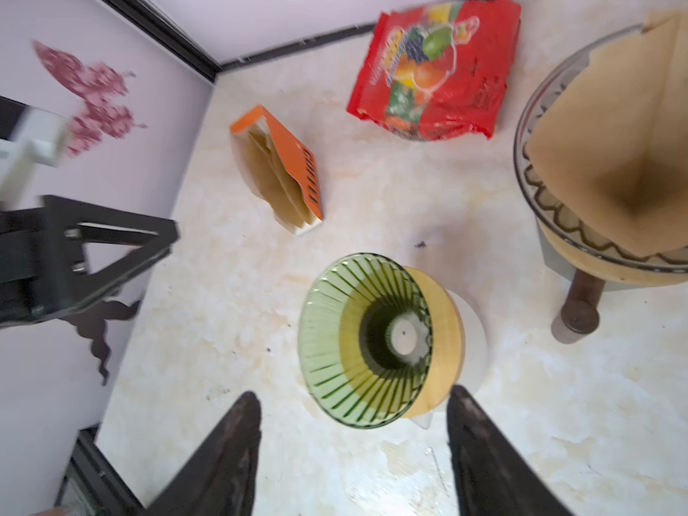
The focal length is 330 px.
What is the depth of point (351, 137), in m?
0.458
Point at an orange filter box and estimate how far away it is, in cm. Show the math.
Pixel: (274, 161)
Edges: (237, 120), (322, 218)
Size in the image = √((322 - 237)² + (218 - 120)²) = 130 px
Actual size ≈ 15.7 cm
Depth = focal length · actual size / size in the image = 330 · 15.7 / 130 = 39.9 cm
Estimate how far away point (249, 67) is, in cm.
65.7
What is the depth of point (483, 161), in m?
0.346
